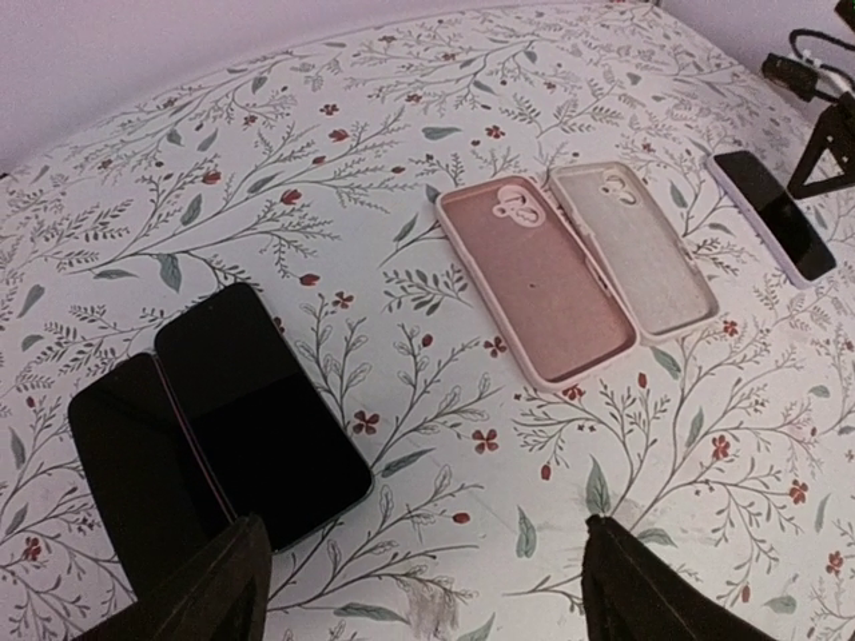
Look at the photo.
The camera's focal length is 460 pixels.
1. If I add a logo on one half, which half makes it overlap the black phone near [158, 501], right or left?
Left
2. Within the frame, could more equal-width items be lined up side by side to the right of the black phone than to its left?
Yes
